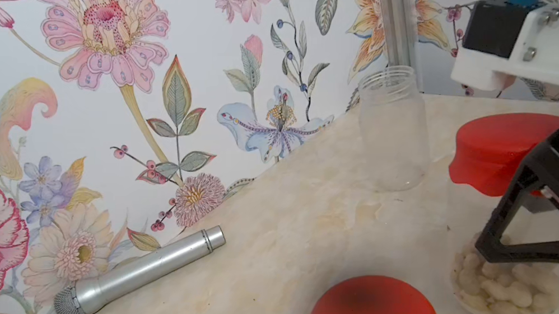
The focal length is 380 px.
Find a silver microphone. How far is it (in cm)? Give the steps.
Pixel: (95, 291)
Edges: (56, 313), (220, 228)
Size in the image = √((220 - 56)² + (313 - 228)²) = 185 px
True size ≈ 22.9 cm
Depth = focal length · true size / size in the image = 380 · 22.9 / 185 = 47.0 cm
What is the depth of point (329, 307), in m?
0.211
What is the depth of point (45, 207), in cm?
47.0
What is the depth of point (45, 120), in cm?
44.7
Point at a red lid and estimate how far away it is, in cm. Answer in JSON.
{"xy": [495, 140], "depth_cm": 23.7}
